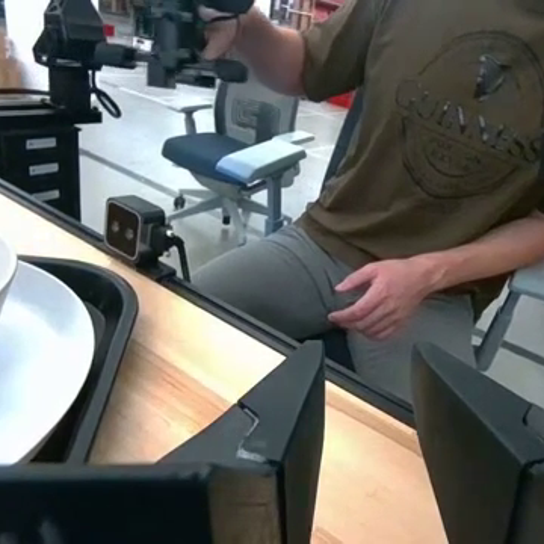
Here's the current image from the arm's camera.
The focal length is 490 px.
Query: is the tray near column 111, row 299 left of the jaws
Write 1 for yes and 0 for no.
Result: 1
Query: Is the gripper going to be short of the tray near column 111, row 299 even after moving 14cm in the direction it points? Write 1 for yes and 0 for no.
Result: 1
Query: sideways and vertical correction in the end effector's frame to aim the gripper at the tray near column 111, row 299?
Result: 16.4cm to the left, then 8.0cm down
